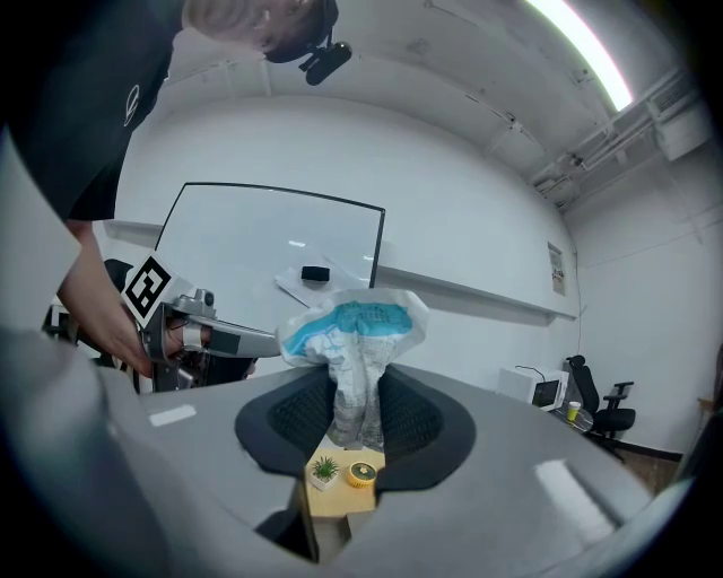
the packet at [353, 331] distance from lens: 9.9 cm
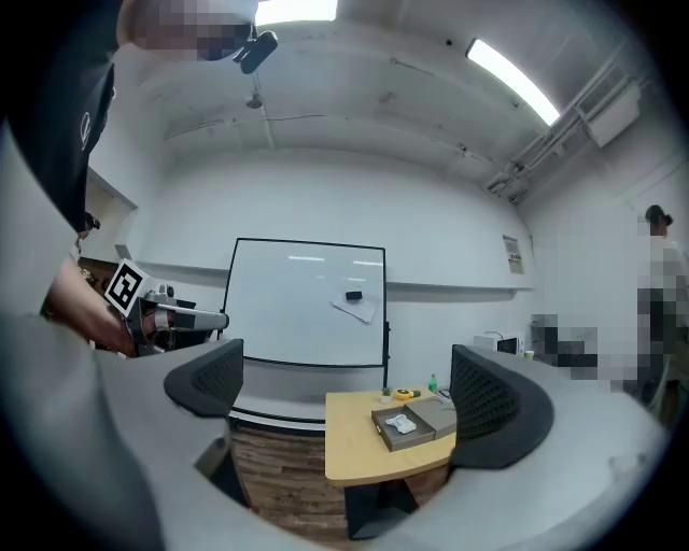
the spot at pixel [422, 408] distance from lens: 55.2 cm
